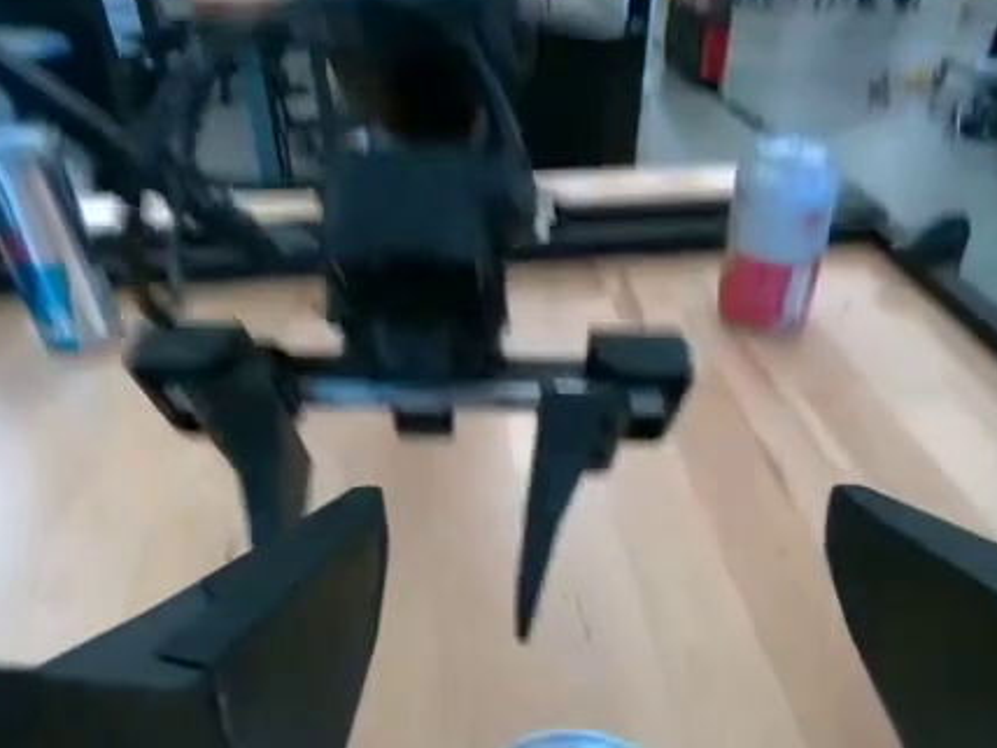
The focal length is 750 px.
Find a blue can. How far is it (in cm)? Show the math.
Position in the image: (22, 189)
Opposite edges: (0, 253), (83, 222)
Size in the image = sqrt((83 - 0)^2 + (253 - 222)^2) = 89 px
Actual size ≈ 5.2 cm
Distance = focal length * actual size / size in the image = 750 * 5.2 / 89 = 43.8 cm
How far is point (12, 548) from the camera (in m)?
0.362
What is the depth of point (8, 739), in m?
0.040
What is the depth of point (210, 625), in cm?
6.6
